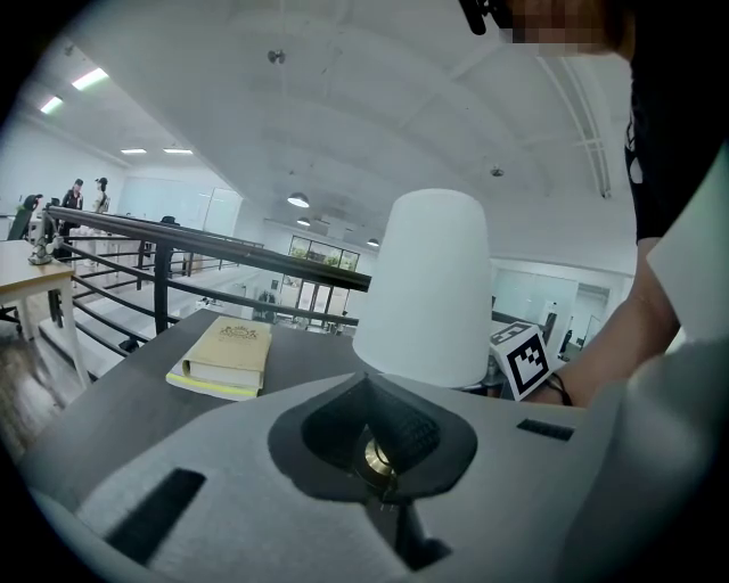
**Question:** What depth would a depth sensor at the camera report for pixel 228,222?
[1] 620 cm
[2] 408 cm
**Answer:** [2] 408 cm

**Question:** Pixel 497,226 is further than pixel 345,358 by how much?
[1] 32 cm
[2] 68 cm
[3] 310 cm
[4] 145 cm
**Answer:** [3] 310 cm

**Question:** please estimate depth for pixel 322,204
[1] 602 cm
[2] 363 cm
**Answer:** [1] 602 cm

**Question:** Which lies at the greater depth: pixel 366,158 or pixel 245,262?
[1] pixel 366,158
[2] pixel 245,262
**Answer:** [1] pixel 366,158

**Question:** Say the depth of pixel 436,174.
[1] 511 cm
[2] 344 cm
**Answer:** [2] 344 cm

